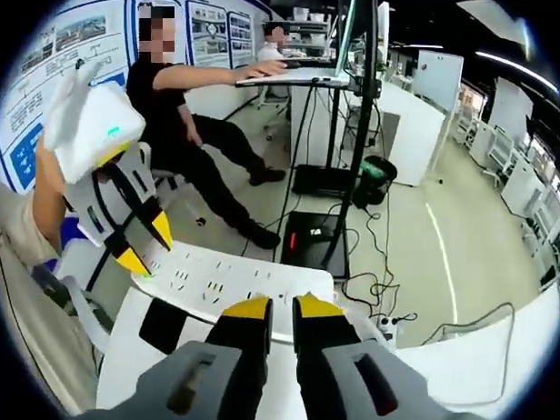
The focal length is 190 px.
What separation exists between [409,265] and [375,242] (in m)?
0.27

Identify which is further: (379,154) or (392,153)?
(379,154)

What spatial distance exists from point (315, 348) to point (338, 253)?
971 millimetres

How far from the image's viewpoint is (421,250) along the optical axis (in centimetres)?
99.3

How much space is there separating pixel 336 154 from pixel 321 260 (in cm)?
91.1

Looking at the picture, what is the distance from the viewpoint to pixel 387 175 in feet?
3.89

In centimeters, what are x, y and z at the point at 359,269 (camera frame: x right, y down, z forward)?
(43.7, 32.9, 95.7)

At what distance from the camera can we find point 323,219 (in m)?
1.14

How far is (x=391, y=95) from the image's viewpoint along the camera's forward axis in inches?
46.34

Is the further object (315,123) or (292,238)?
(315,123)

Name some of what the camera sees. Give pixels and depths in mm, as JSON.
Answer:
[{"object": "strip", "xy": [228, 275], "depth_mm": 180}, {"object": "black stand pole", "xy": [362, 125], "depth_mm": 525}]

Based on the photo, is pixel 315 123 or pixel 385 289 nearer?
pixel 385 289

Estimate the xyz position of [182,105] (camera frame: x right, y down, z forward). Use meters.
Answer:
(-0.579, -0.615, 0.904)

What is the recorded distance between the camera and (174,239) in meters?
1.15

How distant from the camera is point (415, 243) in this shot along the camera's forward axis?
1.03m

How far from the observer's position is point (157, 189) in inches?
60.46

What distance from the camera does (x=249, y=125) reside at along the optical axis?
2.48m

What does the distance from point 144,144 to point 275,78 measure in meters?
0.73
